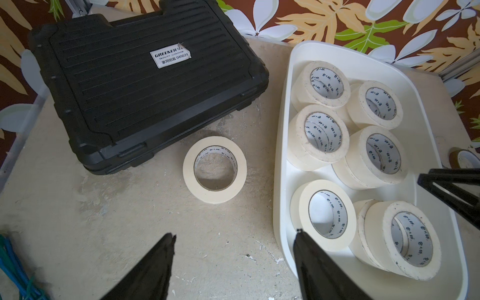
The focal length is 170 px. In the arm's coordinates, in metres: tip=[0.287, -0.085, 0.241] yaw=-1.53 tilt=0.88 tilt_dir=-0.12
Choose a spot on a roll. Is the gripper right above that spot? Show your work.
Roll: at (330, 225)
Spot straight below the gripper: (214, 228)
Offset right in the image ≈ 0.234 m
Offset up in the image ≈ 0.002 m
Image right, in the arm's axes = (cos(yaw), sin(yaw)) = (cos(-1.53), sin(-1.53)) = (0.041, -0.999)
Image up, in the arm's axes = (-sin(yaw), cos(yaw)) = (0.999, 0.041)
Move = offset right × image right + offset up × image up = 0.234 × (0.041, -0.999) + 0.002 × (0.999, 0.041) = (0.012, -0.234) m
Target = tip + move = (0.287, -0.085) + (0.012, -0.234) = (0.299, -0.319) m
Length of the move = √(0.012² + (-0.234)²) = 0.234 m
Lined up (within 0.02 m)? 0.234 ≥ 0.02, so no
